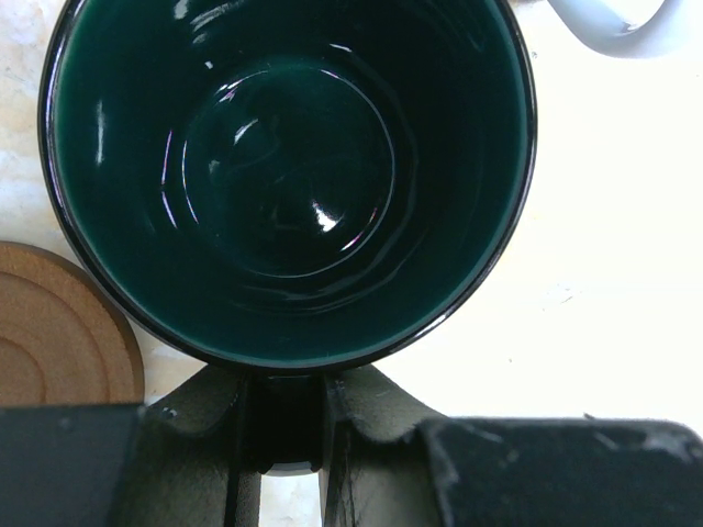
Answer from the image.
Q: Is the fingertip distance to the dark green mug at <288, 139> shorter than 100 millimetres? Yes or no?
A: yes
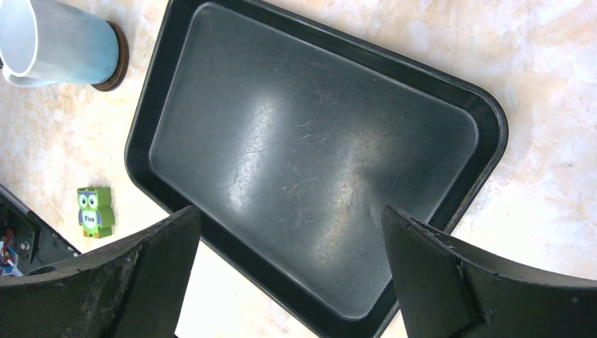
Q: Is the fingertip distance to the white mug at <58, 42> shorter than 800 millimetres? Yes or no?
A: yes
